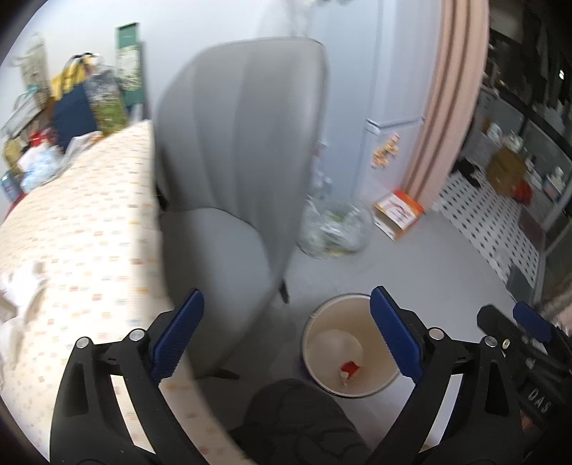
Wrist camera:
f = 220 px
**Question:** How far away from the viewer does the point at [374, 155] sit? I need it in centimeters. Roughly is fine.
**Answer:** That's 81 centimeters.

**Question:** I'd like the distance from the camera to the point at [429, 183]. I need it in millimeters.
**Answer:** The point at [429, 183] sits about 1010 millimeters away.

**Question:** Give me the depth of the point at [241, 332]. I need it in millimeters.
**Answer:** Depth: 415 millimeters.

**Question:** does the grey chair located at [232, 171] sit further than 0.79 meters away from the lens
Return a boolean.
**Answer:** false

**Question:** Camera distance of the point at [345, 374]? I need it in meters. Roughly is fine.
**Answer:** Depth: 0.53 meters.

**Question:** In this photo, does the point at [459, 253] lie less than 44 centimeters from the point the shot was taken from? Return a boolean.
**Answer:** false

